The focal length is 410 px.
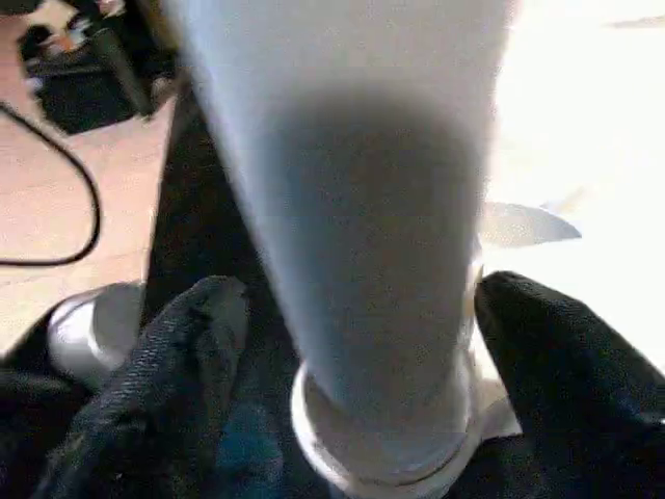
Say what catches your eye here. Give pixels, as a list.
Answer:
- leg (354, 208)

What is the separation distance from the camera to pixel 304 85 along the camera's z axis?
0.176 ft
